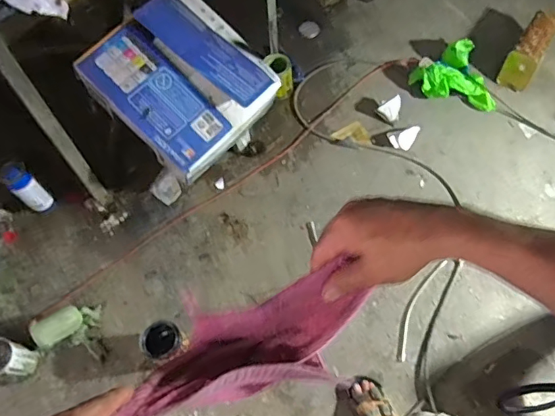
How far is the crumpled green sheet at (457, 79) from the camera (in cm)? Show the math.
Edges: (407, 81), (484, 81)
Real size ≈ 28.1 cm
Size in pixels = 484 - 407 = 77 px
Focal length ≈ 490 px
Distance from the camera = focal length × real size / size in pixels = 490 × 28.1 / 77 = 178.8 cm
